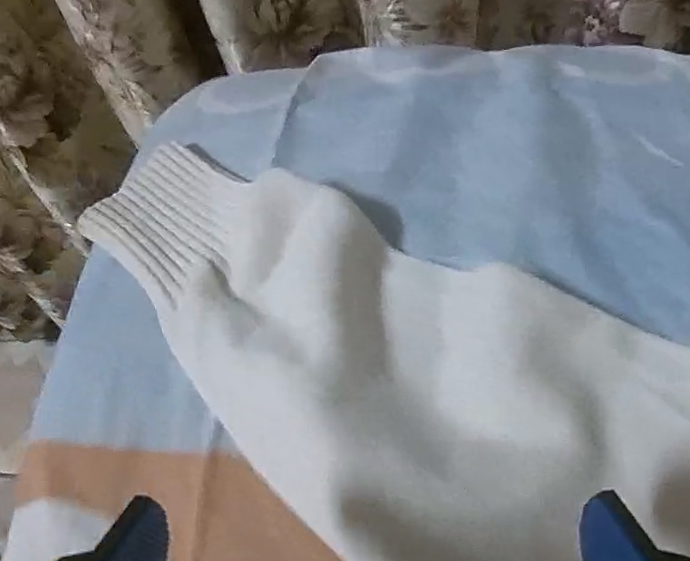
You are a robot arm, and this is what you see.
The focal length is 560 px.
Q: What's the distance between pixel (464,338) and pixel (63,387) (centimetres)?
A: roughly 15.9 centimetres
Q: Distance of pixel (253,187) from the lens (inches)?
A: roughly 9.7 inches
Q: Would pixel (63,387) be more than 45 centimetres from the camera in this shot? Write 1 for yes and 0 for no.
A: 0
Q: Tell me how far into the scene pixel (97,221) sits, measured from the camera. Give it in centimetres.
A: roughly 25.1 centimetres
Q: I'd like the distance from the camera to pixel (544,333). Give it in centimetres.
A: roughly 17.8 centimetres
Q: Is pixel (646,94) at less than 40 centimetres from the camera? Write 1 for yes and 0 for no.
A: 1
